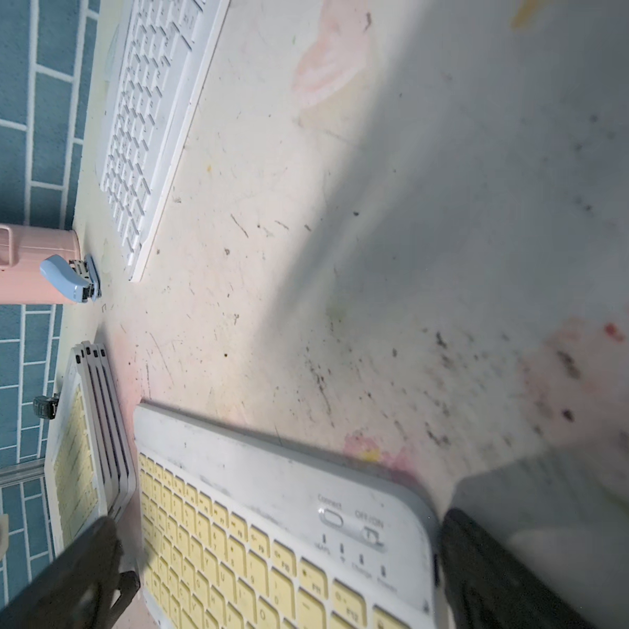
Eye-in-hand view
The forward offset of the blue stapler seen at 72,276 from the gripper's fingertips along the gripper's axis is 28.4 cm.
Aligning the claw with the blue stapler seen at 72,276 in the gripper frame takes 20.8 cm to the left and 3.3 cm down.
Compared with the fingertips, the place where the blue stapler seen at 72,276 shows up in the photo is higher.
